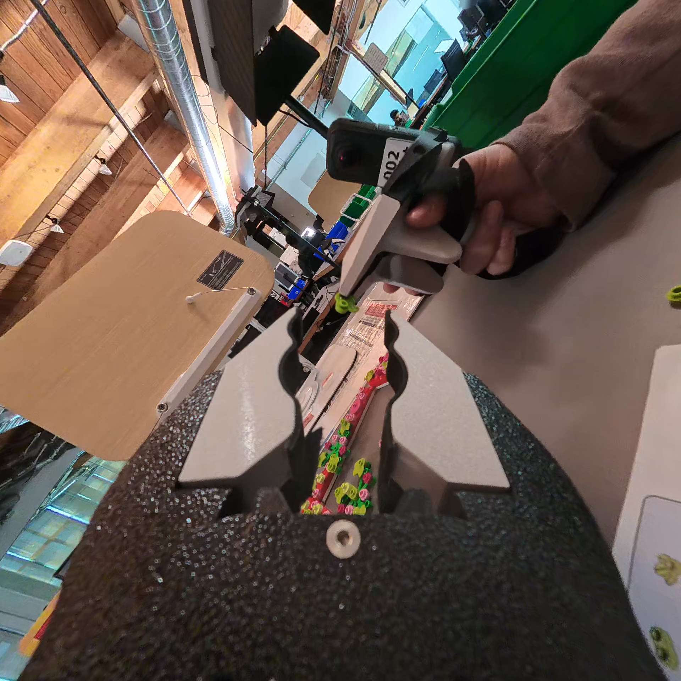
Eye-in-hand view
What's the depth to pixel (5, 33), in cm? 198.5 centimetres.
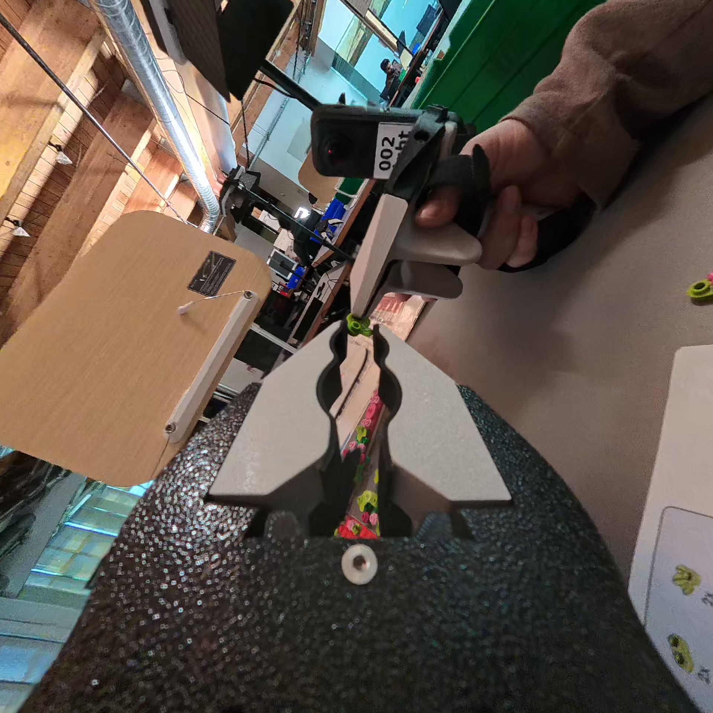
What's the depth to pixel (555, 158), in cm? 16.9 centimetres.
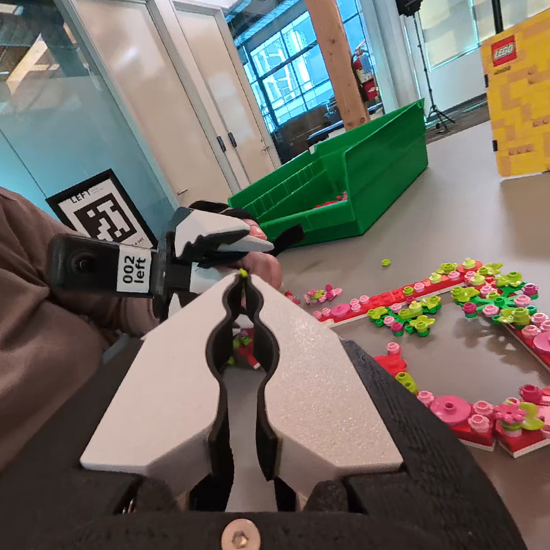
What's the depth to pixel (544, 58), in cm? 35.2 centimetres.
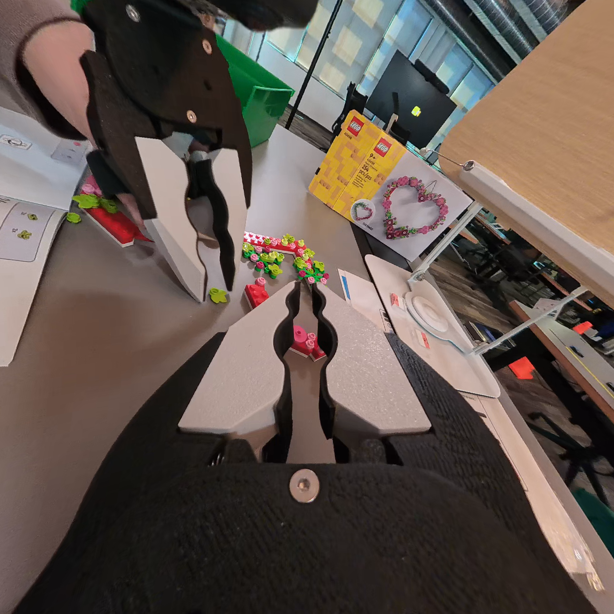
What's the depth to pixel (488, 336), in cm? 174.5 centimetres.
